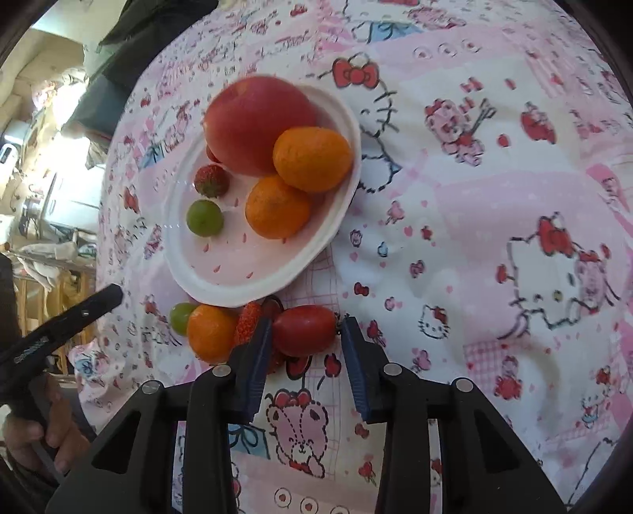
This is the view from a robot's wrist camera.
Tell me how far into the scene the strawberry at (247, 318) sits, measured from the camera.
~13.7 cm

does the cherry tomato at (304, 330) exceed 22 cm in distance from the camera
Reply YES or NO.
NO

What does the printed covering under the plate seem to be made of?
It seems to be made of fabric.

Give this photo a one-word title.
Fruit

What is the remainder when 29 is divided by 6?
The remainder is 5

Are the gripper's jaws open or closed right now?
The gripper's jaws are open.

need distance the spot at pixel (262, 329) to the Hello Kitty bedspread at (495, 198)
~13.3 cm

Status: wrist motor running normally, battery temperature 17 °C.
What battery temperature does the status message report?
The battery temperature is reported as 17 °C.

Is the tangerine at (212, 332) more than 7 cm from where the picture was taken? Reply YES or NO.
YES

